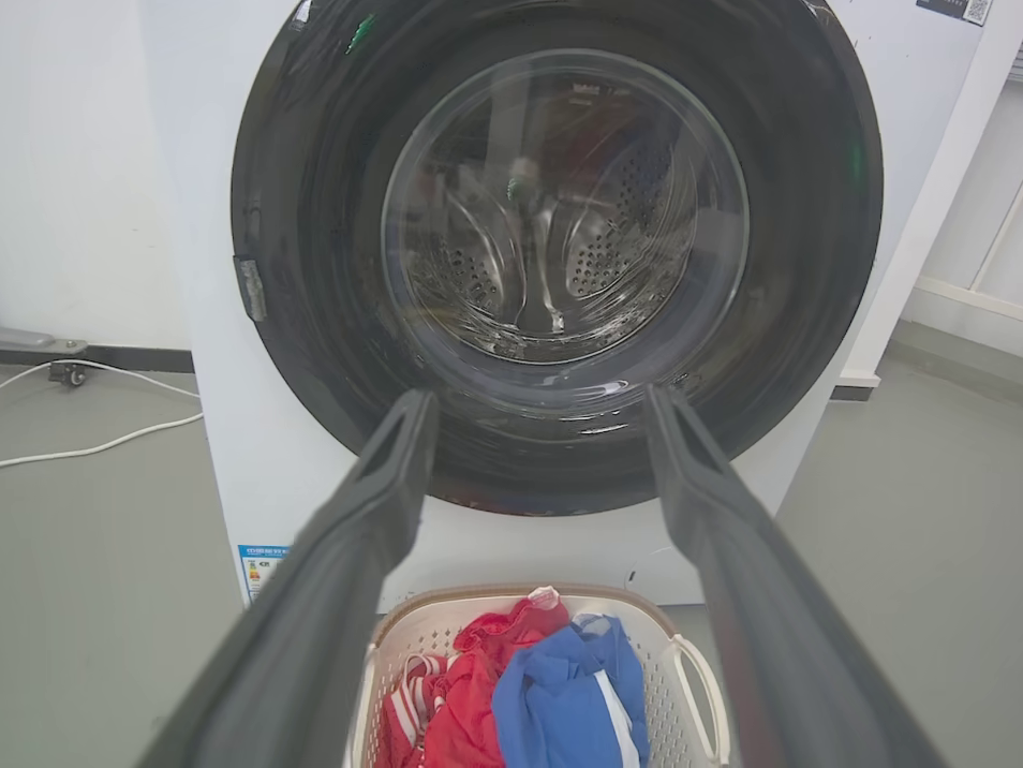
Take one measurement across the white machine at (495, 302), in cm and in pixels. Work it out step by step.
Physical size ≈ 55.2 cm
Endpoints: (186, 302), (858, 302)
Apparent size = 858 − 186 = 672 px
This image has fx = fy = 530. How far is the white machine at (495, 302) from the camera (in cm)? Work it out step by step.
Distance from the camera = focal length × physical size / apparent size = 530 × 55.2 / 672 = 43.5 cm
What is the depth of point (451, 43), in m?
0.340
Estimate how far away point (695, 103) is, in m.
0.381
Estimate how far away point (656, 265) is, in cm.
49.8
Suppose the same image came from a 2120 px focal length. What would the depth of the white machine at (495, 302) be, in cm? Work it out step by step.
Distance from the camera = focal length × physical size / apparent size = 2120 × 55.2 / 672 = 174.1 cm
